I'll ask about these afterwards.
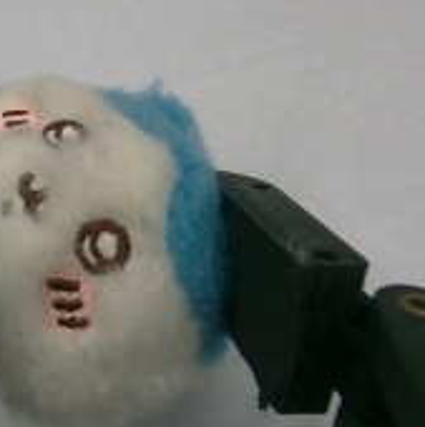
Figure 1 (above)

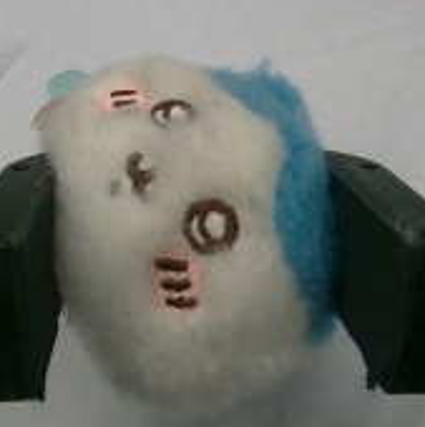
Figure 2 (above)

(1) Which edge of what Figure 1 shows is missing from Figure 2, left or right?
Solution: right
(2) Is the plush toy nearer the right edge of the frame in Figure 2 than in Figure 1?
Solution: yes
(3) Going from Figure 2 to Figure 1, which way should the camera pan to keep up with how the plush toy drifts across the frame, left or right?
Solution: left
